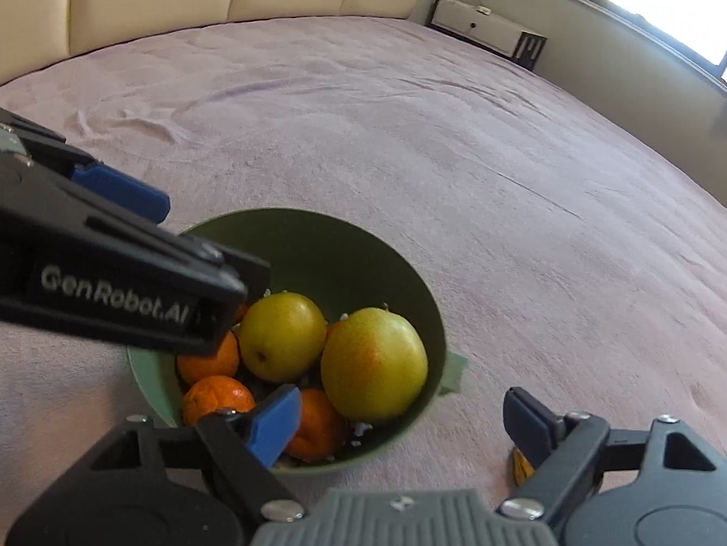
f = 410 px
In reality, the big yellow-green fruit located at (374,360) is 63 millimetres wide.
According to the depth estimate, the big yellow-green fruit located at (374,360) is 227 millimetres from the camera.
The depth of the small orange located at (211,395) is 218 millimetres.
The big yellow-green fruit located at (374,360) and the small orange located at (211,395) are 100 millimetres apart.
